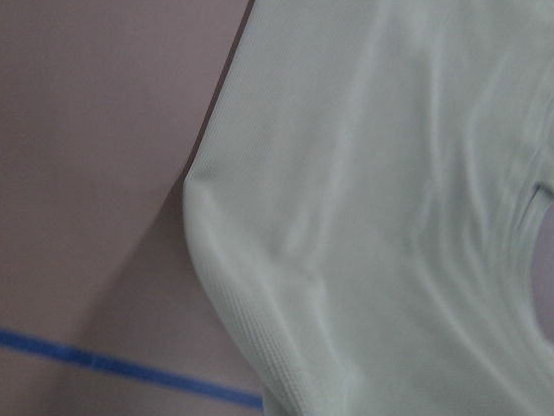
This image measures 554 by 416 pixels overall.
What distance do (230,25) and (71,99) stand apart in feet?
0.414

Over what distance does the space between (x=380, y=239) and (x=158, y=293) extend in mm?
195

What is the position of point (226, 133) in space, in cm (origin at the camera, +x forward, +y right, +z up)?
(34.0, -3.7, 5.5)

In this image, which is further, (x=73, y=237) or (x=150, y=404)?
(x=150, y=404)

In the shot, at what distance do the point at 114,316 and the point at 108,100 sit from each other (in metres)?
0.146

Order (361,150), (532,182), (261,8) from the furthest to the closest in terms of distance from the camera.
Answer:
(532,182), (361,150), (261,8)

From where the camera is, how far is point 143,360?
32.3 centimetres

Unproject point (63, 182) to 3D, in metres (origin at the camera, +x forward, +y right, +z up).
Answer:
(0.300, -0.139, 0.016)

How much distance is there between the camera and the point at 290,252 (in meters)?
0.356

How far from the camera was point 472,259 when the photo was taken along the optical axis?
445 mm

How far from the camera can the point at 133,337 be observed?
12.59 inches

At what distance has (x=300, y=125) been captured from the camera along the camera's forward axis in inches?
14.33

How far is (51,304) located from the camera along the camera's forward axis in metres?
0.298

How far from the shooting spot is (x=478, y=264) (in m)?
0.448

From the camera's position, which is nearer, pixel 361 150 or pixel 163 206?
pixel 163 206

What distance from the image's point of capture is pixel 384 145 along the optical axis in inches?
15.93

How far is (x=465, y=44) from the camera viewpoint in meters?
0.442

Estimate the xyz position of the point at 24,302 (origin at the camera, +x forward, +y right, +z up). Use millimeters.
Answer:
(292, -160, -60)

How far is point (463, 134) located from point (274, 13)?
0.691 feet

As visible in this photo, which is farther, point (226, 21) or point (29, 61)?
point (226, 21)

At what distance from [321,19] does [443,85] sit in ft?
0.444

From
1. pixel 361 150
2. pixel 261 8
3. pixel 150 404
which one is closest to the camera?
pixel 150 404

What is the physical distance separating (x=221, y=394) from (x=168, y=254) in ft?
0.376
